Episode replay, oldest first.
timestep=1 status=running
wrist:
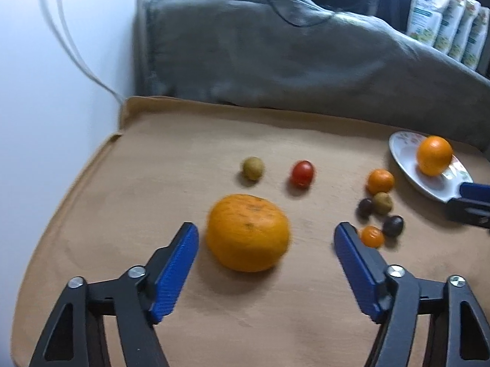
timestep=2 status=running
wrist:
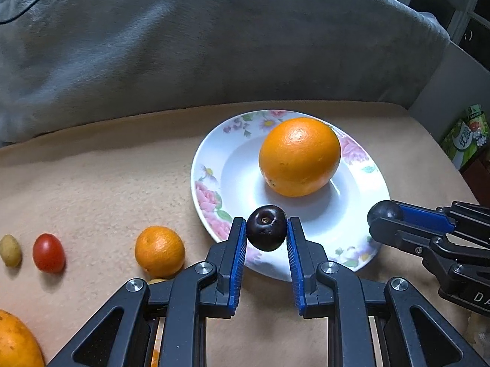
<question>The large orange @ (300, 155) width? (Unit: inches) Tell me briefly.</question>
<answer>Best guess: 2.7 in.</answer>
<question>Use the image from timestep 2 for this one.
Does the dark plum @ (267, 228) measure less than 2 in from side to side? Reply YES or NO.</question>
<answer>YES.</answer>
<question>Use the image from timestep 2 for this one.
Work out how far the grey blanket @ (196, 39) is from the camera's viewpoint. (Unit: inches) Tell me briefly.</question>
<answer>Somewhere near 6.9 in.</answer>
